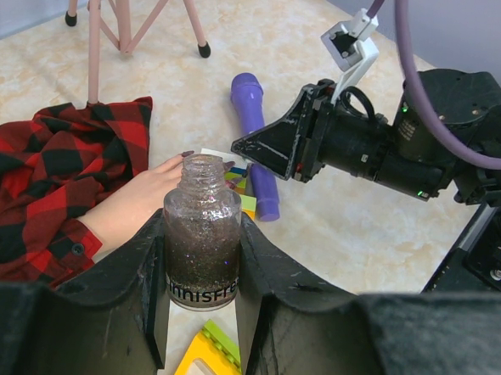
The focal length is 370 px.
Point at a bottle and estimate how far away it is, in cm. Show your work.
Pixel: (201, 210)
Edges: (202, 154), (202, 310)
Apparent size = 310 - 154 = 156 px
Real size ~ 4.8 cm
Depth = focal length * real size / apparent size = 370 * 4.8 / 156 = 11.4 cm
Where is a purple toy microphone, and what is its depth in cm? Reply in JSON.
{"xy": [246, 90], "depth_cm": 53.5}
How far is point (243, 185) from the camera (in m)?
0.459
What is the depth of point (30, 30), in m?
0.626
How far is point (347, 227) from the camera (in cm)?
47.7
